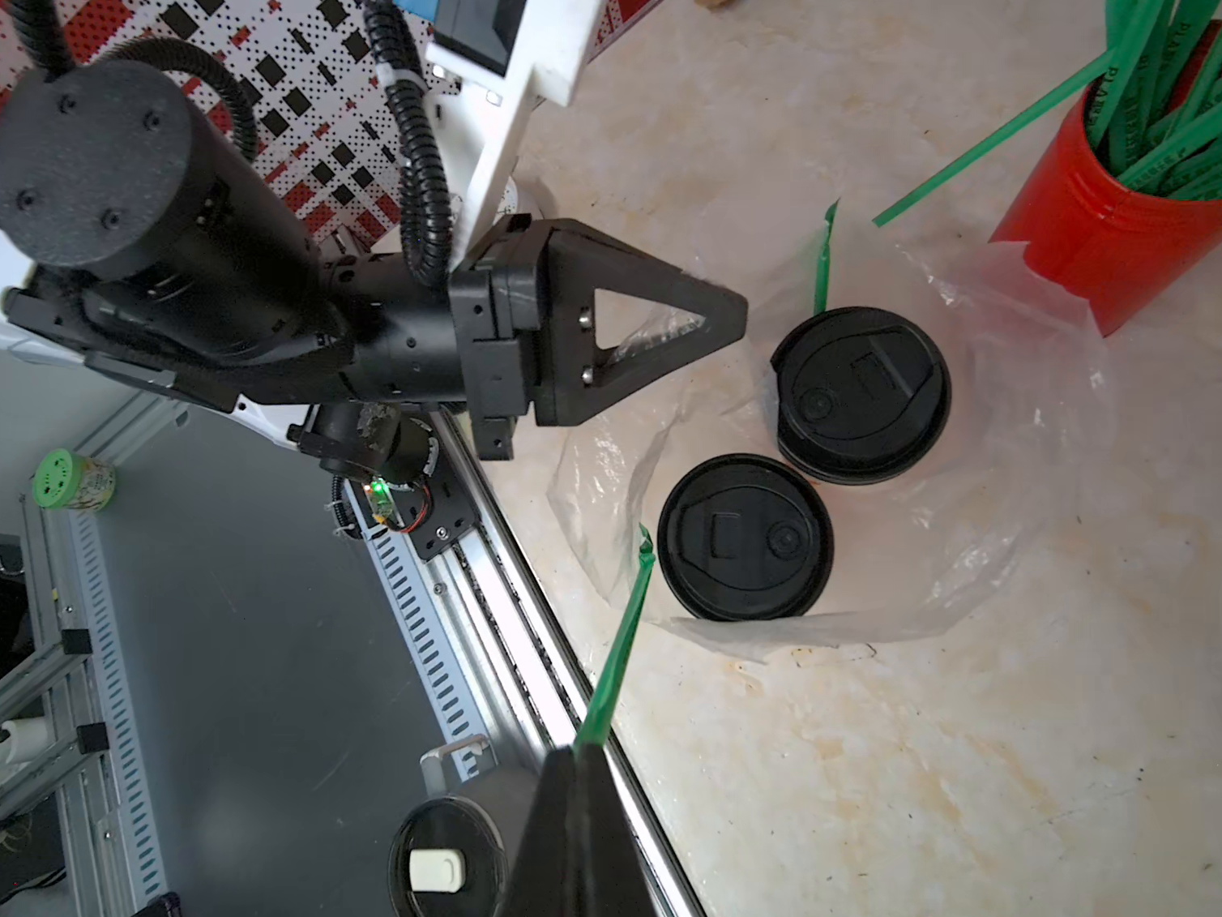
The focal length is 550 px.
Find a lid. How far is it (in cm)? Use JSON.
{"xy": [743, 518], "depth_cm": 28.2}
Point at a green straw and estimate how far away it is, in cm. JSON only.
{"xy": [1094, 69], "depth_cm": 29.6}
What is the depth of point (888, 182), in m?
0.479
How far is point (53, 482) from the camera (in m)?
0.666
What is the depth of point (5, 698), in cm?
64.9
